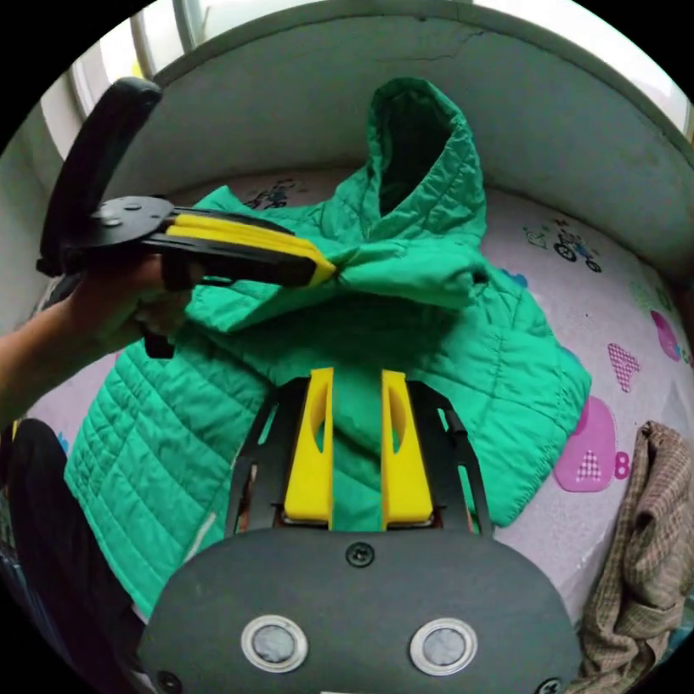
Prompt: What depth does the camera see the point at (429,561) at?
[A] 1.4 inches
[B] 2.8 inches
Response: [A] 1.4 inches

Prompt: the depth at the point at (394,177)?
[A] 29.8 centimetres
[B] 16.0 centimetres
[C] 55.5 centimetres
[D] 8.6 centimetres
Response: [A] 29.8 centimetres

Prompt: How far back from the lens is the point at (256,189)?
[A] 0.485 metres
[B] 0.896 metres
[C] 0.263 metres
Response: [A] 0.485 metres

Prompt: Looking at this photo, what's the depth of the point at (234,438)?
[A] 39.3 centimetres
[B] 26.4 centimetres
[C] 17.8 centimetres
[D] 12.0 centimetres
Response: [C] 17.8 centimetres

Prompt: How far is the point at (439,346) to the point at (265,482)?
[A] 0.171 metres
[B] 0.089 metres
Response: [A] 0.171 metres

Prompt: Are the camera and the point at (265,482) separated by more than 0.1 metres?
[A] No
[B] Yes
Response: [A] No

